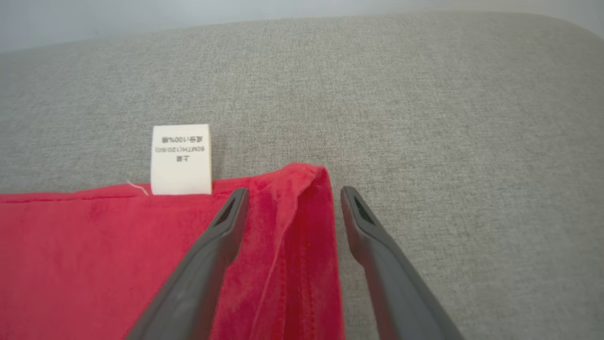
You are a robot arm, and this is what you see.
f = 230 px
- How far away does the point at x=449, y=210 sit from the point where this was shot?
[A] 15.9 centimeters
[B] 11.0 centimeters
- B
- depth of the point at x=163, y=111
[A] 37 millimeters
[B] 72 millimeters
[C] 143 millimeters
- C
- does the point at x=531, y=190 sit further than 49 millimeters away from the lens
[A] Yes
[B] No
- A
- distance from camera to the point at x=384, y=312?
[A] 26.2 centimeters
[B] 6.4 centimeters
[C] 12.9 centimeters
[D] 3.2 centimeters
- B
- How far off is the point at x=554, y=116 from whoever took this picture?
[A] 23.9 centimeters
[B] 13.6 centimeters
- B
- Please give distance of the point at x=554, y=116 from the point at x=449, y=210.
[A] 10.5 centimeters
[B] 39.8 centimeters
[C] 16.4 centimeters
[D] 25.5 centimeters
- A
